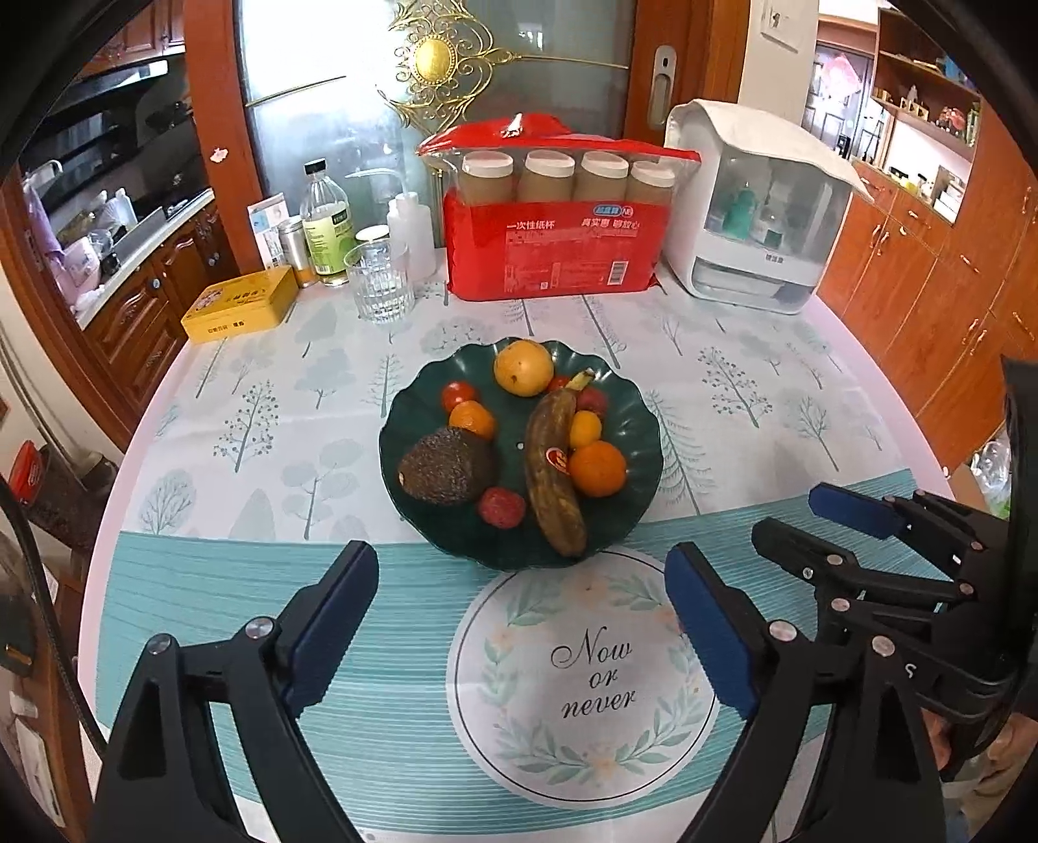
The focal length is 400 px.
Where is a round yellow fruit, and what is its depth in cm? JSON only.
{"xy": [523, 368], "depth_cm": 35.2}
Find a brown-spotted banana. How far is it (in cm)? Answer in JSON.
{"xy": [552, 480], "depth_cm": 29.0}
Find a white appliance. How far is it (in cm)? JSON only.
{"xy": [753, 214], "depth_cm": 40.8}
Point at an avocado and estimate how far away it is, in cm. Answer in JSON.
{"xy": [445, 467], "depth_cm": 27.6}
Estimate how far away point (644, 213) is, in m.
0.404
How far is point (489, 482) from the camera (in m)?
0.300
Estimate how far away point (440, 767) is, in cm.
19.6
